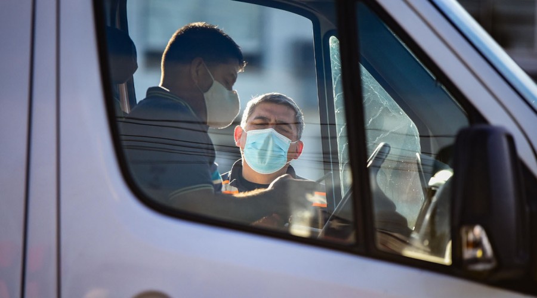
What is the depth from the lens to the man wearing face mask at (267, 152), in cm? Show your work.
Opposite edges: (288, 96), (252, 223)
Physical size across the view ≈ 33.5 cm
Size in pixels = √((288 - 252)² + (223 - 96)²) = 132 px
Focal length ≈ 3010 px
Depth = focal length × physical size / size in pixels = 3010 × 33.5 / 132 = 763.9 cm
